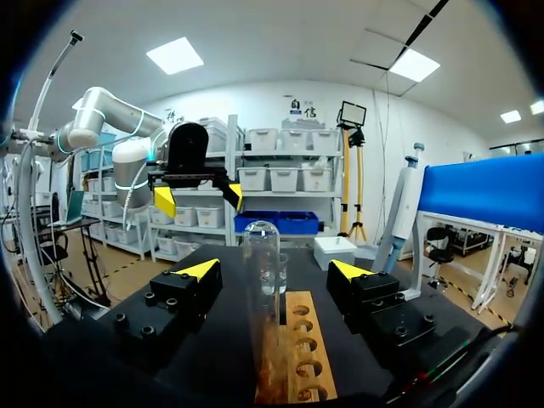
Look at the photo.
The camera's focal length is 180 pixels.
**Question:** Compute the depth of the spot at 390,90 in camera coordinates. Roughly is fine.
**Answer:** Maybe 2.1 meters.

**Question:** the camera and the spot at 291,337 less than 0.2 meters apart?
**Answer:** yes

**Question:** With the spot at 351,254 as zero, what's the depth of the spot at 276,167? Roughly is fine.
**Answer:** It's 1.8 meters deeper.

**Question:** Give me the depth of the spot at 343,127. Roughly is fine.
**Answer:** 1.6 meters, roughly.

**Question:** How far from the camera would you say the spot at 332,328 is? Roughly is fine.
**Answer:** Close to 0.2 meters.

